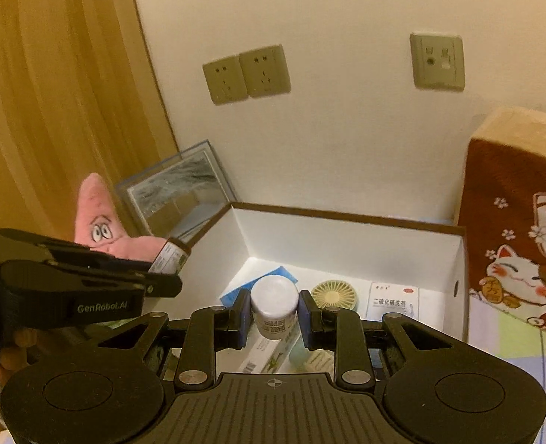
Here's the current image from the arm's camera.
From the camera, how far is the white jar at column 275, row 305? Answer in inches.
5.1 in
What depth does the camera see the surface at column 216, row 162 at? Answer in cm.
57.6 cm
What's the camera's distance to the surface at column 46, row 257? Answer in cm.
12.8 cm
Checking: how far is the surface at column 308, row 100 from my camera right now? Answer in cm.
44.6 cm
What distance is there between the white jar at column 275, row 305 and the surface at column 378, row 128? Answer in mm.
397 mm
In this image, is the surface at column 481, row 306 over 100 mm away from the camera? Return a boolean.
True
